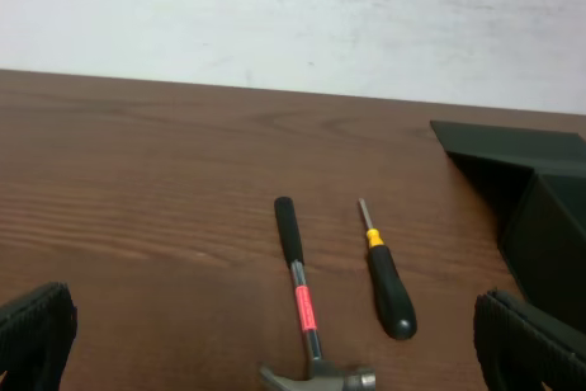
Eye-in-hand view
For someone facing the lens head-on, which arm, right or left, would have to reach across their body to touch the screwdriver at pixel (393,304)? right
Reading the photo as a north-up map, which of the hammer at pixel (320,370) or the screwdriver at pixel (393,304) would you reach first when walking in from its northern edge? the screwdriver
